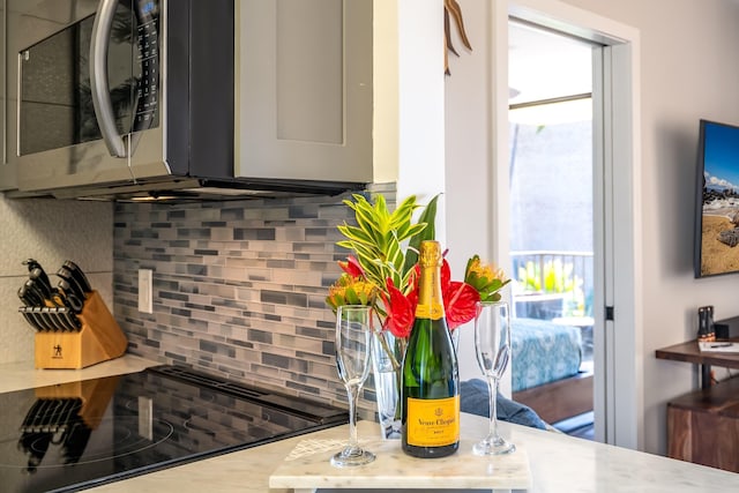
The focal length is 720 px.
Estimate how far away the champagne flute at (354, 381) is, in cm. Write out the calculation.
Edges: (353, 305), (352, 466)
True size: about 23.2 cm
Size in the image = sqrt((353 - 352)^2 + (466 - 305)^2) = 161 px
Distance from the camera = focal length * true size / size in the image = 720 * 23.2 / 161 = 103.8 cm
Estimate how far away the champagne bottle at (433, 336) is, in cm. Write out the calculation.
Edges: (430, 241), (430, 458)
True size: about 31.1 cm
Size in the image = 458 - 241 = 217 px
Distance from the camera = focal length * true size / size in the image = 720 * 31.1 / 217 = 103.2 cm
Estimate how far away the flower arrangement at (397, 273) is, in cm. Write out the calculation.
Edges: (335, 282), (510, 282)
True size: about 28.0 cm
Size in the image = 510 - 335 = 175 px
Distance from the camera = focal length * true size / size in the image = 720 * 28.0 / 175 = 115.2 cm
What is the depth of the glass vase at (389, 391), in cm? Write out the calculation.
Edges: (387, 331), (387, 439)
True size: about 17.1 cm
Size in the image = 439 - 331 = 108 px
Distance from the camera = focal length * true size / size in the image = 720 * 17.1 / 108 = 114.0 cm
